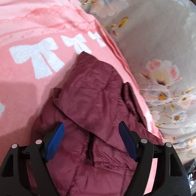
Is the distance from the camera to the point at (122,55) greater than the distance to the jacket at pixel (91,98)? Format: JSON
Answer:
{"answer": true}
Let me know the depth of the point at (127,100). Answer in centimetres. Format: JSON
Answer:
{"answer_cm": 30.0}
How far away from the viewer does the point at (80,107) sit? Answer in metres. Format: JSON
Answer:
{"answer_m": 0.145}
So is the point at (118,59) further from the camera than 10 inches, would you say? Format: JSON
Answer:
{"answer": true}
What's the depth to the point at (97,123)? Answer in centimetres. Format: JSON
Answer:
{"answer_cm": 15.5}
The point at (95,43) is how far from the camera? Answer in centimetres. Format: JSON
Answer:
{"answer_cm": 31.6}
